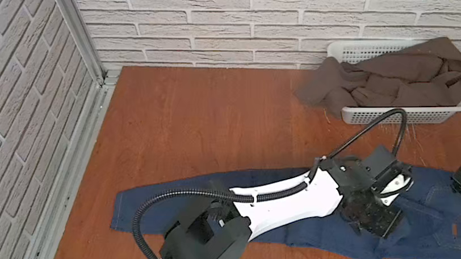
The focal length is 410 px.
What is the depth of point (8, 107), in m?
0.845
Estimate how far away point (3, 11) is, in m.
0.829
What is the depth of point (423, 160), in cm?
105.9
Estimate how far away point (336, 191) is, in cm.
61.8
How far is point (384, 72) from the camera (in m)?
1.180
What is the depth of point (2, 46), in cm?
82.5
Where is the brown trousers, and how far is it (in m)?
(432, 72), 1.150 m
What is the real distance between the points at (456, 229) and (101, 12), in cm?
104.6
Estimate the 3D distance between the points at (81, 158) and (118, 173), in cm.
12.6
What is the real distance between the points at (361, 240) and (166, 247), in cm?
50.7
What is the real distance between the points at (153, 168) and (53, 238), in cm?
26.5
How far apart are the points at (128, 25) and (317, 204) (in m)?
0.816
